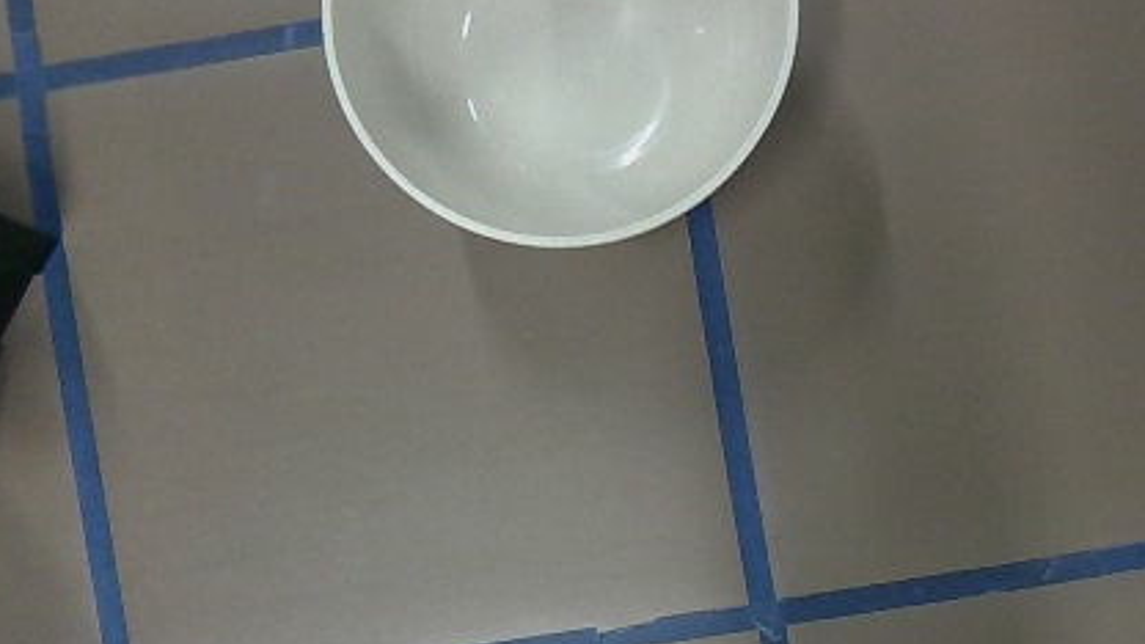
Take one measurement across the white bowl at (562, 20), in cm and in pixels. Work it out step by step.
Physical span ~ 15.6 cm
Edges: (323, 31), (796, 31)
Apparent span = 796 - 323 = 473 px
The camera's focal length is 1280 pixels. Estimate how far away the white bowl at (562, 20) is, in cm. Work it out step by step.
Depth = focal length * physical span / apparent span = 1280 * 15.6 / 473 = 42.2 cm
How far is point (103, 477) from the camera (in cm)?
47.6
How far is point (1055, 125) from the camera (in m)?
0.460
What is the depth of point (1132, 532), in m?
0.468
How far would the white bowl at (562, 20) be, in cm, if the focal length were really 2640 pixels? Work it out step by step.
Depth = focal length * physical span / apparent span = 2640 * 15.6 / 473 = 87.1 cm
